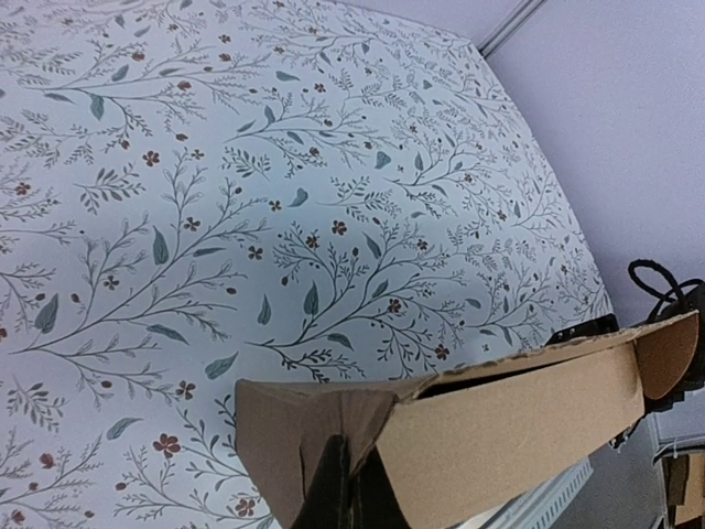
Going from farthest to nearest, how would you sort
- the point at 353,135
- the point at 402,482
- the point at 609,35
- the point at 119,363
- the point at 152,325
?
the point at 609,35
the point at 353,135
the point at 152,325
the point at 119,363
the point at 402,482

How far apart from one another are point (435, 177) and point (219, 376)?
0.360m

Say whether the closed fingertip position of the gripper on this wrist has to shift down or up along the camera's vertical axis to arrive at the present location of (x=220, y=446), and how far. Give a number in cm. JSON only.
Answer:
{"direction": "down", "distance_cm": 9.1}

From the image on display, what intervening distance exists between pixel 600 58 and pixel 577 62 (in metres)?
0.056

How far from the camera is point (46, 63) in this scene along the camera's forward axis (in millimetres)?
282

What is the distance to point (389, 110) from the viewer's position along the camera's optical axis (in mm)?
491

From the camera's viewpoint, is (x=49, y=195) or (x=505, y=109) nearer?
(x=49, y=195)

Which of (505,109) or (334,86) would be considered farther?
(505,109)

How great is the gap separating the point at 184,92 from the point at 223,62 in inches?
2.86

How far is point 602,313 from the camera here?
1.916 feet

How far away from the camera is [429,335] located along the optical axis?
0.380m

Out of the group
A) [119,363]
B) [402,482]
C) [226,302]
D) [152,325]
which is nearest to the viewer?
[402,482]

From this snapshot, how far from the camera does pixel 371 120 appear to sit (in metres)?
0.465

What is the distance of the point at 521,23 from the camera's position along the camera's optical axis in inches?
27.58

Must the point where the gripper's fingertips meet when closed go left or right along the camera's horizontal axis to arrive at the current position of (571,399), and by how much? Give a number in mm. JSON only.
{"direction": "right", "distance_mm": 117}

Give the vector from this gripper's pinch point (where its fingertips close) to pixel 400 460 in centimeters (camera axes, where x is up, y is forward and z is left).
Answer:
(-1.8, 2.5, -1.8)

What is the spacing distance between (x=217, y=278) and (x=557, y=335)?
0.345 meters

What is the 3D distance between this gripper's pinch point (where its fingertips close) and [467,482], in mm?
69

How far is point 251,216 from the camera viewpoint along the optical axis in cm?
33.8

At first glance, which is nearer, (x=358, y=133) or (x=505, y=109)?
(x=358, y=133)

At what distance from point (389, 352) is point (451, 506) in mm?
229

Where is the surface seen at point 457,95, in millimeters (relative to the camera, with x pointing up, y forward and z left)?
(289, 603, -192)

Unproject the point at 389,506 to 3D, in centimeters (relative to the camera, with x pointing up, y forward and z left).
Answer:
(-4.8, 6.2, -0.8)

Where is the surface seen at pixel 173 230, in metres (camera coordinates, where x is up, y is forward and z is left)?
(0.024, 0.298, 0.151)

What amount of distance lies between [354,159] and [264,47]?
19.9 centimetres

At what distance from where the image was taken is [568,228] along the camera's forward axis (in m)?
0.624

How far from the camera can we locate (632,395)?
204 millimetres
